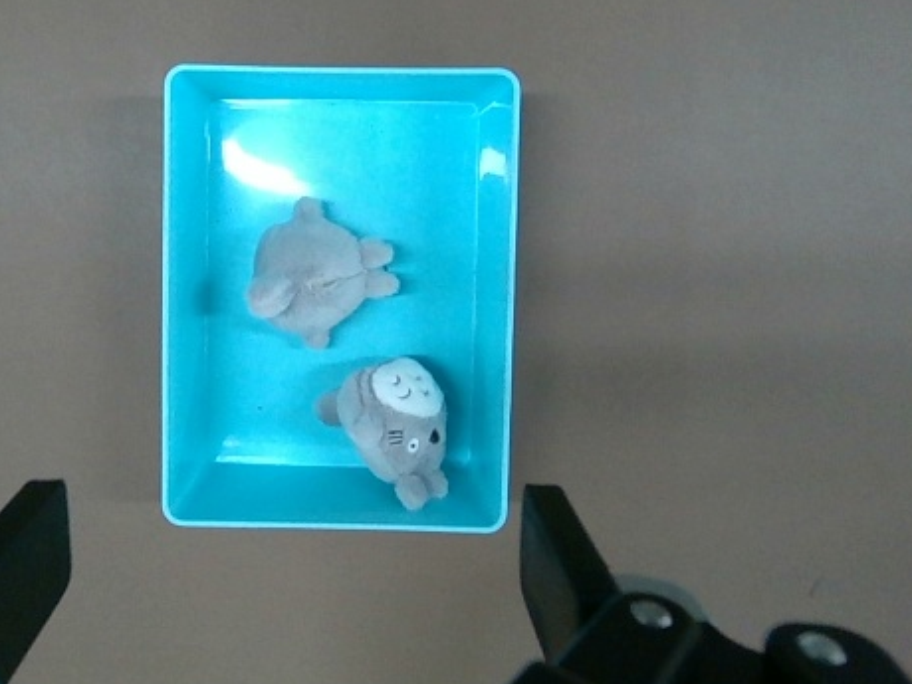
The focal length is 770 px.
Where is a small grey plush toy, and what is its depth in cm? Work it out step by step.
Position in the image: (387, 407)
Opposite edges: (353, 373), (440, 464)
Apparent size = sqrt((440 - 353)**2 + (464 - 373)**2) = 126 px
True size ~ 9.4 cm
Depth = focal length * true size / apparent size = 770 * 9.4 / 126 = 57.4 cm
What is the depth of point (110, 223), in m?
0.627
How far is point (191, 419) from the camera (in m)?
0.592
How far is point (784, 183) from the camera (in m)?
0.619
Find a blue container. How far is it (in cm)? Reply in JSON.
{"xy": [405, 151], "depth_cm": 62.3}
